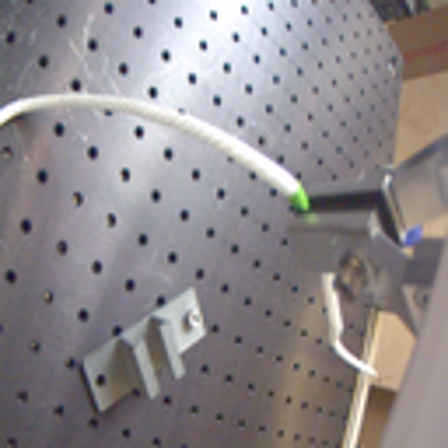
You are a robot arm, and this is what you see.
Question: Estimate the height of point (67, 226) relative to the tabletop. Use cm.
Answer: 0.0 cm

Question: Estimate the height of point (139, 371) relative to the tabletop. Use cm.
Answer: 2.5 cm

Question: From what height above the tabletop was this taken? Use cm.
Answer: 23.3 cm

